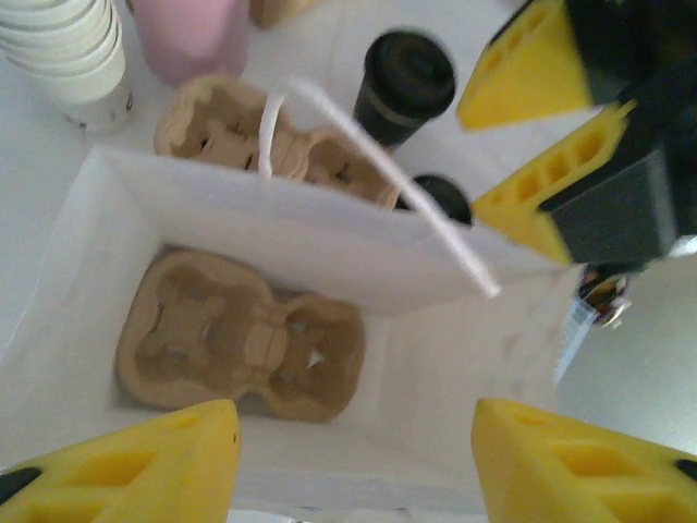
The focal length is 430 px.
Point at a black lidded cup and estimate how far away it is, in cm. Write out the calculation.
Pixel: (405, 82)
Endpoints: (370, 45), (427, 121)
Size in pixels = sqrt((427 - 370)**2 + (121 - 45)**2) = 95 px
Real size ~ 8.3 cm
Depth = focal length * real size / size in pixels = 430 * 8.3 / 95 = 37.6 cm
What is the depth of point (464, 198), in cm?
45.2
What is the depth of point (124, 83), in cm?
36.9
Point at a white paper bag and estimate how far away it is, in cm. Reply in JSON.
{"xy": [327, 240], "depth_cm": 22.8}
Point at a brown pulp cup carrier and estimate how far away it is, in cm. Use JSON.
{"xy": [240, 331], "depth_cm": 33.4}
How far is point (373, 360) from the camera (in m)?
0.433
